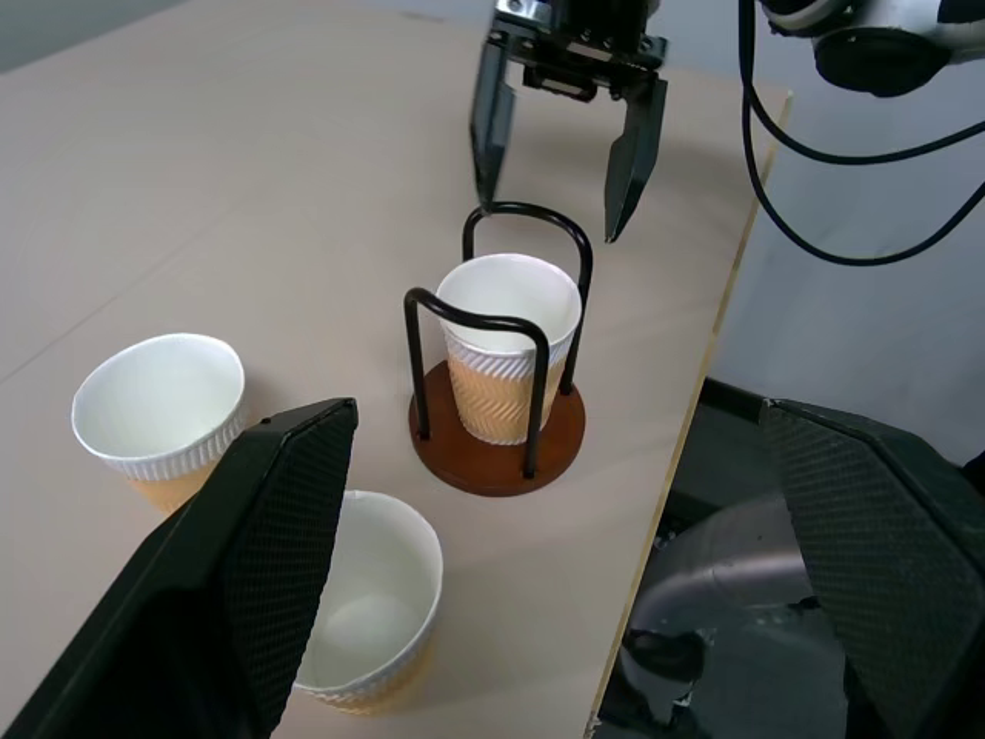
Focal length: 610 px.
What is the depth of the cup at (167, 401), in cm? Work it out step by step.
Physical span ≈ 7.4 cm
Edge pixels: (114, 468), (218, 340)
Span in the image = sqrt((218 - 114)^2 + (468 - 340)^2) = 165 px
Distance from the camera = focal length * physical span / span in the image = 610 * 7.4 / 165 = 27.4 cm
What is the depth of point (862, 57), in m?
0.325
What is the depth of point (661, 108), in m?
0.285
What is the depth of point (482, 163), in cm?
27.6
